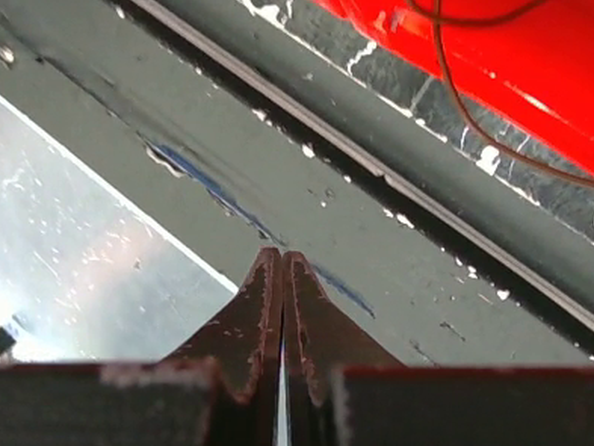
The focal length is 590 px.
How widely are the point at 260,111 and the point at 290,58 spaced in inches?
1.18

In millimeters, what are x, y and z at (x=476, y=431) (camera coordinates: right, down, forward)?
(10, 11, 33)

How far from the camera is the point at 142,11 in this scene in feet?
0.901

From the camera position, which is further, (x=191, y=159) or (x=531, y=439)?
(x=191, y=159)

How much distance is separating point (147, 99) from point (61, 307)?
303mm

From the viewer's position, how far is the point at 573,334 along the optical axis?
0.236 metres

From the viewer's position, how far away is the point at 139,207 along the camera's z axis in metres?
0.357

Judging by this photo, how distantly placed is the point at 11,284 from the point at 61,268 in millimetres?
127

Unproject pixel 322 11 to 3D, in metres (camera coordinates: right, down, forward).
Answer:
(0.010, -0.078, 0.215)

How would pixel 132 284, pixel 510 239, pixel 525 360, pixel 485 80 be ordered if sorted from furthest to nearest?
pixel 132 284
pixel 525 360
pixel 510 239
pixel 485 80

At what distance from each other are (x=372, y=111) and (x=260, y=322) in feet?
0.515

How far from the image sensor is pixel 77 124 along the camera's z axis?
344mm

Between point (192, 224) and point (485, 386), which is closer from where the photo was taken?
point (485, 386)

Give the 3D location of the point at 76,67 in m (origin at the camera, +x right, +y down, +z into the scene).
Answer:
(-0.120, -0.085, 0.315)

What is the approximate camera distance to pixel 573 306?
23.6 centimetres

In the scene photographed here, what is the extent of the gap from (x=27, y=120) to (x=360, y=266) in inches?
9.51

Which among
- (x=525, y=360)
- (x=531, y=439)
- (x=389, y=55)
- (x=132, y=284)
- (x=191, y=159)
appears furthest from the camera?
(x=132, y=284)

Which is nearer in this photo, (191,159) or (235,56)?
(235,56)

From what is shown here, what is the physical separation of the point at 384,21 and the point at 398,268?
138mm

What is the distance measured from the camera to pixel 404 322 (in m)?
0.284

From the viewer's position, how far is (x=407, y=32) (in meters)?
0.151

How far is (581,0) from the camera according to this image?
16.4 cm

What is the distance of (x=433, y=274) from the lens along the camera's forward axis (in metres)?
0.257
